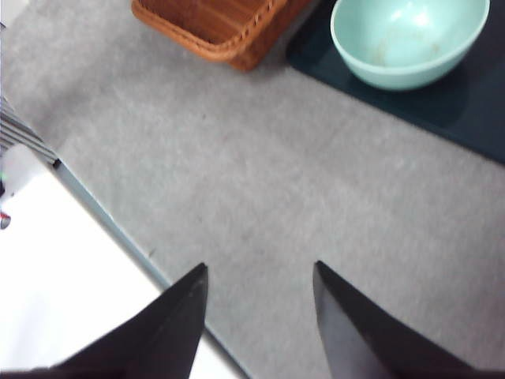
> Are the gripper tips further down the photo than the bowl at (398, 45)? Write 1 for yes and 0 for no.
1
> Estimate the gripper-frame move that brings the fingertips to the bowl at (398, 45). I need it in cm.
right by 13.5 cm, then up by 7.6 cm, then forward by 26.8 cm
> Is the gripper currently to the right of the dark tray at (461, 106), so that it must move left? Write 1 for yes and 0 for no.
0
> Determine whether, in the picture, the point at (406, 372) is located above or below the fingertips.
below
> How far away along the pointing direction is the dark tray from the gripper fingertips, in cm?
20.4 cm
